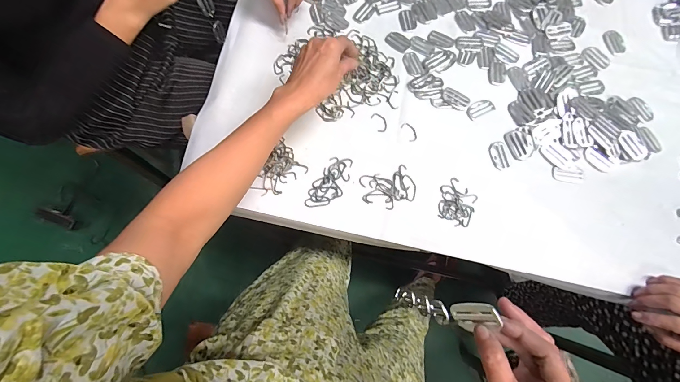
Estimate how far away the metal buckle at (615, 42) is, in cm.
55.2
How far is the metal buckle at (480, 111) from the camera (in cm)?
51.9
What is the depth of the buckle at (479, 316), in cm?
28.0
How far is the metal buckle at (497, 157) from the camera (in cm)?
49.7
